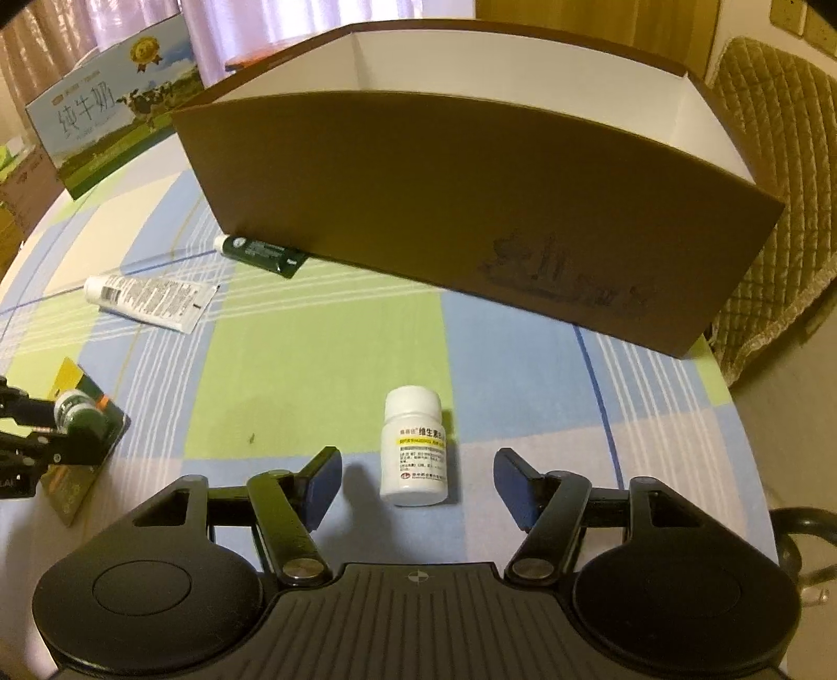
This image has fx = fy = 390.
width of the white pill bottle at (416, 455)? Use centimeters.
2.6 centimeters
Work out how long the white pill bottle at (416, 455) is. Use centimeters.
5.0 centimeters
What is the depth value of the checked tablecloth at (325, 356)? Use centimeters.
21.0 centimeters
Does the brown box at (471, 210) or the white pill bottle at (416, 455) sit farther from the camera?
the brown box
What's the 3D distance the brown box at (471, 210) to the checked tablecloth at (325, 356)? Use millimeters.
108 millimeters
